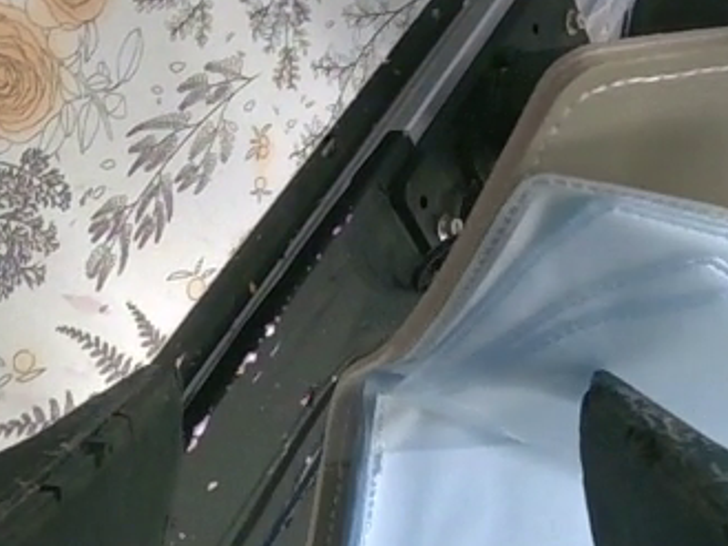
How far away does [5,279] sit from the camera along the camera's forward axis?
0.300 metres

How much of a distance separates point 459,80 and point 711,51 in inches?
13.99

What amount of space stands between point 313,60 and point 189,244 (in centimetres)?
10.3

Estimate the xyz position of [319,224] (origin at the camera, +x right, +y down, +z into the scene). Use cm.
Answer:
(-1.9, -2.1, 41.4)

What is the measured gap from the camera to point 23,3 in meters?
0.302

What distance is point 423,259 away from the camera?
452 millimetres

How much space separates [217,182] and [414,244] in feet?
0.405

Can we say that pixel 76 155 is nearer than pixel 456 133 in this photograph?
Yes

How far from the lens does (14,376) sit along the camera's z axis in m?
0.302

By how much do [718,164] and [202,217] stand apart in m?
0.249

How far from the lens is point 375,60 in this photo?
43.3 cm

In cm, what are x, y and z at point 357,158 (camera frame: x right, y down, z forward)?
(-0.3, -5.2, 43.1)

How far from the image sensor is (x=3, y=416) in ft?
0.984

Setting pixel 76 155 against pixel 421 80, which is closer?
pixel 76 155

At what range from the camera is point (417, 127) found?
0.452 meters

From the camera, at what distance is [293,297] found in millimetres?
395

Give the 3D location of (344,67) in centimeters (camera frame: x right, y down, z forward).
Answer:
(-0.9, -9.0, 41.8)

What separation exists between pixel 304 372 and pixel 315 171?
3.37 inches

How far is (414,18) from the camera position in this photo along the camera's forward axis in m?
0.457
